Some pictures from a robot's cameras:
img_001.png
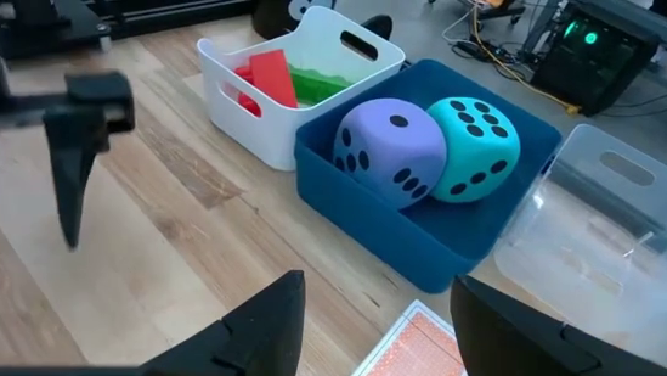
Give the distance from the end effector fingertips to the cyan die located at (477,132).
29.3 cm.
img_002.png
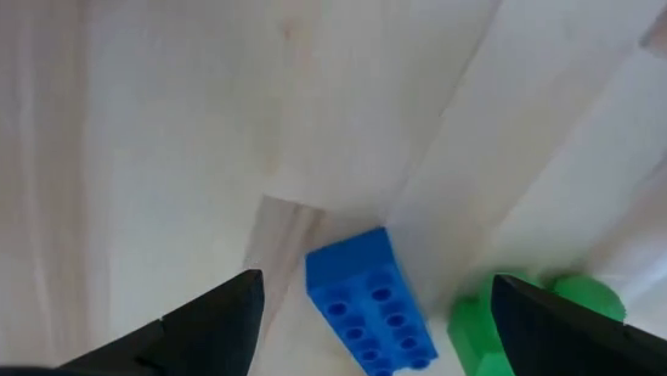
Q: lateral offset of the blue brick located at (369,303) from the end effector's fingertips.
Left 0.1 cm.
